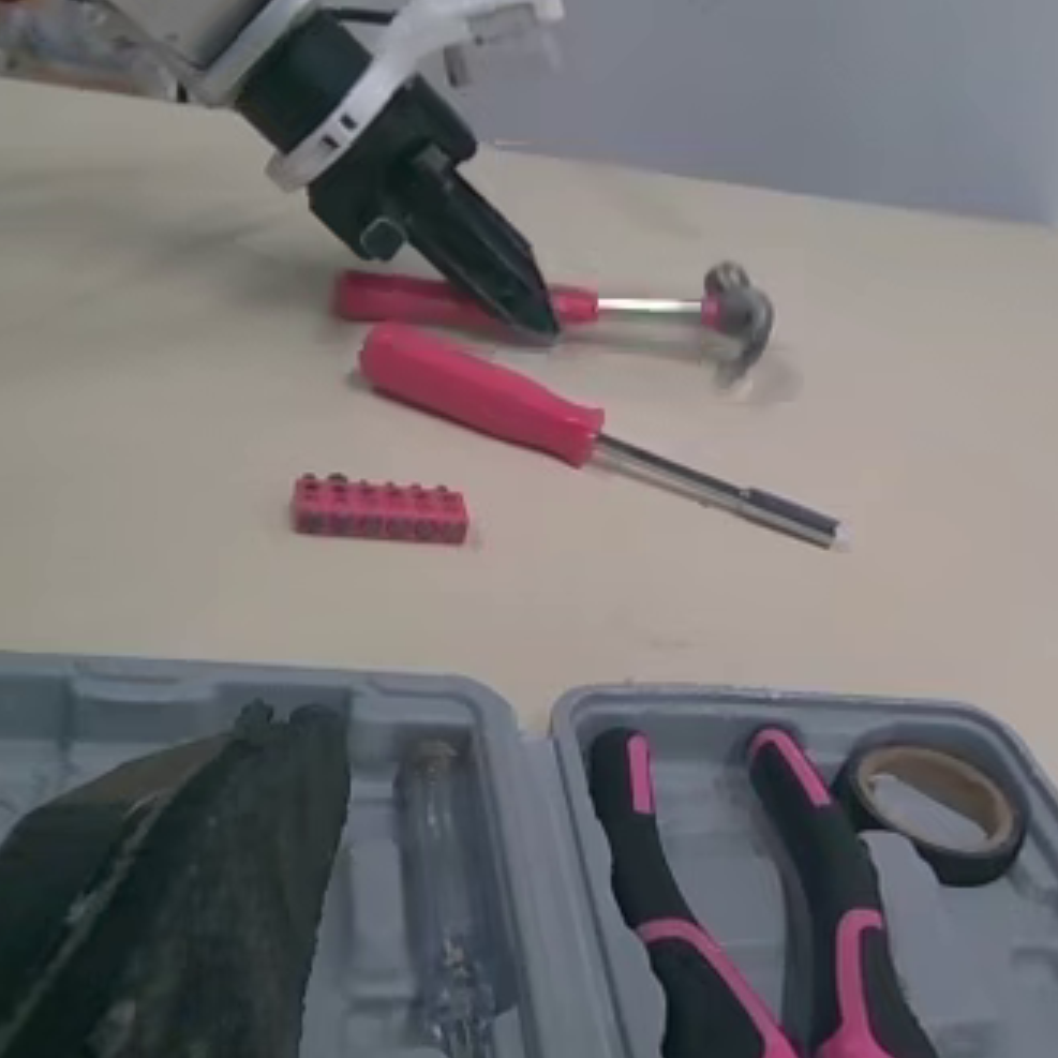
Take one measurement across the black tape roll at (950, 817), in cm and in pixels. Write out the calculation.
True size ≈ 4.4 cm
Edge pixels: (853, 753), (1011, 858)
Size in the image = √((1011 - 853)² + (858 - 753)²) = 190 px
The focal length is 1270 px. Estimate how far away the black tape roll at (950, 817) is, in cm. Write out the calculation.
Distance from the camera = focal length × true size / size in the image = 1270 × 4.4 / 190 = 29.4 cm
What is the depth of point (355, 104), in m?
0.432
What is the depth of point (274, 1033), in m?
0.081
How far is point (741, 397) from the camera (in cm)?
51.7
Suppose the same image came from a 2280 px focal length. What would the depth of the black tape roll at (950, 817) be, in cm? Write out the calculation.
Distance from the camera = focal length × true size / size in the image = 2280 × 4.4 / 190 = 52.8 cm
